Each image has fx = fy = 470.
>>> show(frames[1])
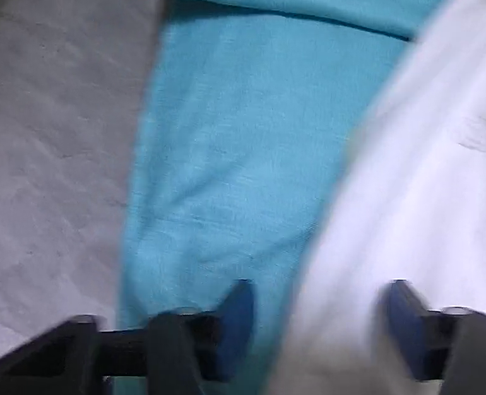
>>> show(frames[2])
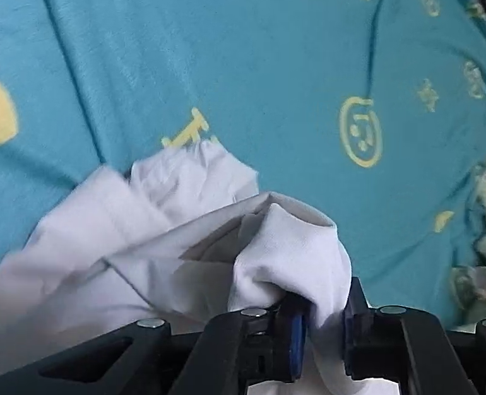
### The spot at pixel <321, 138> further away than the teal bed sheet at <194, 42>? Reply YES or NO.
YES

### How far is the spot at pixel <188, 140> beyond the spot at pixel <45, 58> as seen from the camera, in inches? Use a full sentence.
Measured from the camera, the spot at pixel <188, 140> sits behind the spot at pixel <45, 58> by 2.7 inches.

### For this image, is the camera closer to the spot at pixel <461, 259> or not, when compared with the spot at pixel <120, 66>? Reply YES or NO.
NO

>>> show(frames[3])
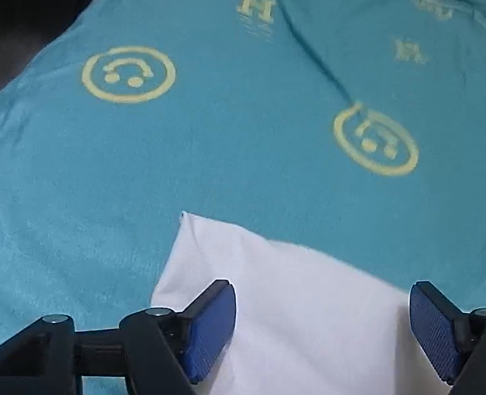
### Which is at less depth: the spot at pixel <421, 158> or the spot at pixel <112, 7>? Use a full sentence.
Of the spot at pixel <421, 158> and the spot at pixel <112, 7>, the shallower in depth is the spot at pixel <421, 158>.

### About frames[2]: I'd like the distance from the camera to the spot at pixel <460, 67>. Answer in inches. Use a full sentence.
The distance between the camera and the spot at pixel <460, 67> comes out to 28.3 inches.

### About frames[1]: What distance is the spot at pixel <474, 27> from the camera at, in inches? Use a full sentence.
The range from the camera to the spot at pixel <474, 27> is 8.7 inches.

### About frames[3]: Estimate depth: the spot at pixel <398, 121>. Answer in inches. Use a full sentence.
From the look of it, the spot at pixel <398, 121> is 15.5 inches from the camera.

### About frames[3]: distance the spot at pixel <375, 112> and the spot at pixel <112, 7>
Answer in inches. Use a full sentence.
The distance separating the spot at pixel <375, 112> and the spot at pixel <112, 7> is roughly 11.2 inches.

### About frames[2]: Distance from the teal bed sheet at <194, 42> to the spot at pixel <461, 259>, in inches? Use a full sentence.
As the crow flies, the spot at pixel <461, 259> to the teal bed sheet at <194, 42> is 21.2 inches.

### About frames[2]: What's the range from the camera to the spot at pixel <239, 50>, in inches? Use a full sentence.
Relative to the camera, the spot at pixel <239, 50> sits at a depth of 14.6 inches.

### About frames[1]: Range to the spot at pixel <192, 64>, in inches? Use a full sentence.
In camera coordinates, the spot at pixel <192, 64> has a depth of 9.4 inches.

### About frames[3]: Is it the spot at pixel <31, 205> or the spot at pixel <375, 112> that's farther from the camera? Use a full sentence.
Of the two, the spot at pixel <31, 205> and the spot at pixel <375, 112>, the farther is the spot at pixel <375, 112>.

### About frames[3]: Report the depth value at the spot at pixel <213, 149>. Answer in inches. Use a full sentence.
Relative to the camera, the spot at pixel <213, 149> sits at a depth of 12.5 inches.

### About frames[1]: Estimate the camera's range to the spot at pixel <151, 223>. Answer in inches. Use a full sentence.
Seen from the camera, the spot at pixel <151, 223> lies at a depth of 8.4 inches.

